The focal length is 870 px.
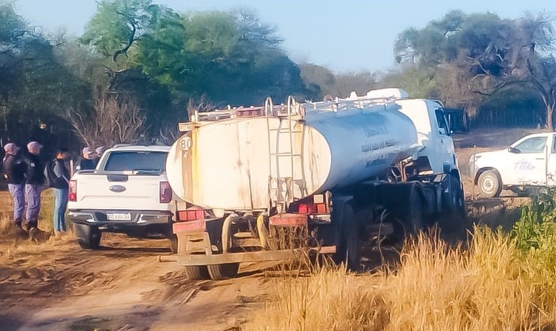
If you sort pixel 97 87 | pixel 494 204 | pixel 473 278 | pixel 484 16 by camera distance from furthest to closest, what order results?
pixel 484 16 → pixel 97 87 → pixel 494 204 → pixel 473 278

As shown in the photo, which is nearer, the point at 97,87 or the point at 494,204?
the point at 494,204

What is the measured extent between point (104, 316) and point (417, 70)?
38581 millimetres

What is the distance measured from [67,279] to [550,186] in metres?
7.08

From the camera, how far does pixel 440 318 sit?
7124 millimetres

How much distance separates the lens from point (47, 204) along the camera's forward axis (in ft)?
61.8

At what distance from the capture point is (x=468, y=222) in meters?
15.1

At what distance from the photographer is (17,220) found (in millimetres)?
15197

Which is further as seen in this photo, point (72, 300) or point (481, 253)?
point (72, 300)

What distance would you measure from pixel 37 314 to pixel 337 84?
53.5 meters

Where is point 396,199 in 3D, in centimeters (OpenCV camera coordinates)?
(178, 52, 1301)

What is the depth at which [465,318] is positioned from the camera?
7140 millimetres

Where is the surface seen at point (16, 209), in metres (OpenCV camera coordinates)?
(-4.60, 0.78, 15.20)

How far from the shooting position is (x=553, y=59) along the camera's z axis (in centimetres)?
4392

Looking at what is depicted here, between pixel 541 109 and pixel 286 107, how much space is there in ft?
125

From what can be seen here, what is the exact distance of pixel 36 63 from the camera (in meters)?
32.6

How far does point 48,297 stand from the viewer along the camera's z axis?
10217 millimetres

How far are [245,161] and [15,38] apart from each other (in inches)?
954

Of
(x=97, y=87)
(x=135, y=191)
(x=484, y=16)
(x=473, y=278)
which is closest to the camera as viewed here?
(x=473, y=278)

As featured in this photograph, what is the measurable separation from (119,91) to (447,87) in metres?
17.4

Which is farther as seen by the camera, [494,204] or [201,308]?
[494,204]

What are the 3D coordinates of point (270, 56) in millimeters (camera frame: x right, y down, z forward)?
(-368, -5322, 42338)

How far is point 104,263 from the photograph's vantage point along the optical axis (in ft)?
41.9
